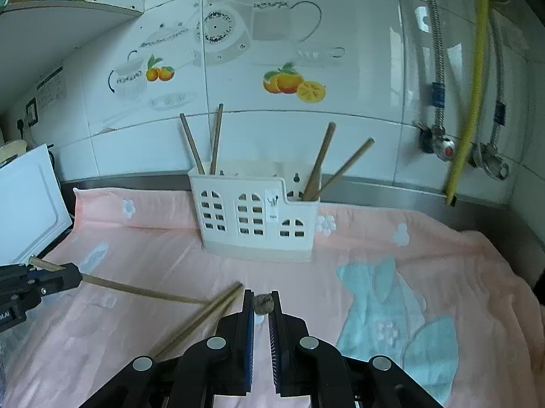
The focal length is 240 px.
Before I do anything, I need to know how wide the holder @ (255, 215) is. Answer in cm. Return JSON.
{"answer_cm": 18.7}
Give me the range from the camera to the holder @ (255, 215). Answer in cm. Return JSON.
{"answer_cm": 34.4}
